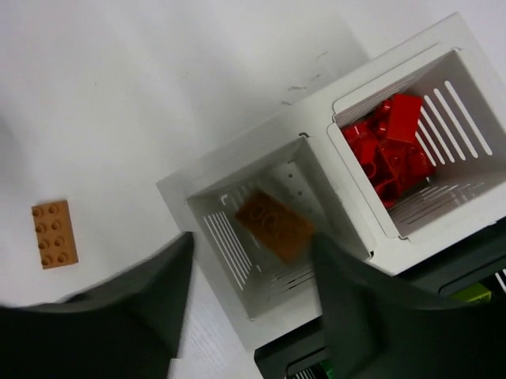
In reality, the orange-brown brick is 3.9 cm wide.
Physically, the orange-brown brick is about 6.7 cm in length.
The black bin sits 16.3 cm from the camera.
